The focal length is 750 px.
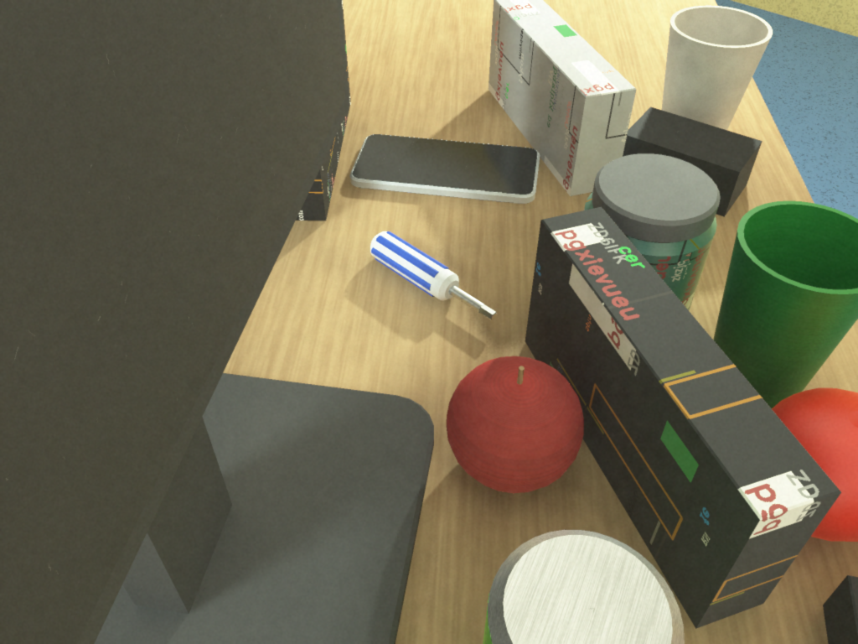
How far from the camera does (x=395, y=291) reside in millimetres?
491

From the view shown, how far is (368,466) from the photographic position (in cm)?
38.3

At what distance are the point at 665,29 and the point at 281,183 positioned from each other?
572 mm

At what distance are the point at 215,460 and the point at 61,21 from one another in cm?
20.8

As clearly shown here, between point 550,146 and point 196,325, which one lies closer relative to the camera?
point 196,325

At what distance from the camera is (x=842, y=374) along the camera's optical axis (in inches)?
17.34

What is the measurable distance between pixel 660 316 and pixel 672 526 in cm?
9.3

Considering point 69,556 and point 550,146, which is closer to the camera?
point 69,556

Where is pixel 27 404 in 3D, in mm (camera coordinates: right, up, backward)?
(-99, -20, -185)

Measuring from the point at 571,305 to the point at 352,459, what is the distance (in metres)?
0.136

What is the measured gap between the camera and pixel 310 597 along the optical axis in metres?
0.334

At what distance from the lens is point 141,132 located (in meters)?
0.224

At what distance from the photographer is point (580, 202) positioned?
0.561 m

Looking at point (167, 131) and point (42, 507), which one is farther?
point (167, 131)

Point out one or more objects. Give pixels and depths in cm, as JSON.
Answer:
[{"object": "phone", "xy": [447, 168], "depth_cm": 57.7}, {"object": "box", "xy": [558, 91], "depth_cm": 54.6}]

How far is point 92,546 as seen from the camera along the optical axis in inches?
8.80

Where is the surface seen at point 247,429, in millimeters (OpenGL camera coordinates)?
(-96, -57, -399)

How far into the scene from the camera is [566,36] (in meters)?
0.574
